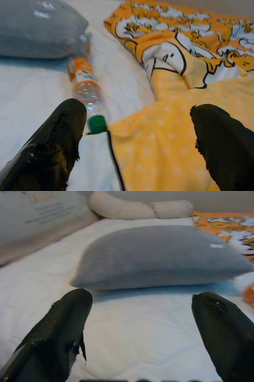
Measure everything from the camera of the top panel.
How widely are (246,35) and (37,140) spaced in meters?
0.900

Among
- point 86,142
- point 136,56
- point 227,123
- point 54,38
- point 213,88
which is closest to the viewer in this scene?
point 227,123

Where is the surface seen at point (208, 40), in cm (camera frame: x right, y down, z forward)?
(29.0, -18.8, 57.0)

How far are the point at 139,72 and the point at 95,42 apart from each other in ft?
0.704

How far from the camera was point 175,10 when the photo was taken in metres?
0.951

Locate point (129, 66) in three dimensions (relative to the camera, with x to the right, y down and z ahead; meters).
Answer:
(0.007, -0.074, 0.436)

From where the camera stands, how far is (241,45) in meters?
0.608

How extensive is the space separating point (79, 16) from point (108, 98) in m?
0.278

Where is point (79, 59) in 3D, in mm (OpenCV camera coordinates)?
(-101, -72, 341)

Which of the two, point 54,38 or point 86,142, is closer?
point 86,142

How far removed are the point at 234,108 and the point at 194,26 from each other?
2.032ft

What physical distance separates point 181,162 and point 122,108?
15.4 centimetres

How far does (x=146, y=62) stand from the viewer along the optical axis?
1.307 ft

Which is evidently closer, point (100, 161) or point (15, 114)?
point (100, 161)

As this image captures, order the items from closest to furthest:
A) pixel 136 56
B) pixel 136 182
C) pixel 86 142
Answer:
pixel 136 182 → pixel 86 142 → pixel 136 56

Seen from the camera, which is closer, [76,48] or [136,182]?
[136,182]

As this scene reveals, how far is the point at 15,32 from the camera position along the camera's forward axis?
0.335 meters

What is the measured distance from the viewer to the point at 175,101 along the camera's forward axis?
265 millimetres

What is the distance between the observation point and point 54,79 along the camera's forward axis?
37.7 cm

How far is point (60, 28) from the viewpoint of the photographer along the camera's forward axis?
1.158 feet

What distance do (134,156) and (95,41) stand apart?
1.445 ft

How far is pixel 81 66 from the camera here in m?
0.325

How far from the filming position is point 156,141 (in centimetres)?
21.9
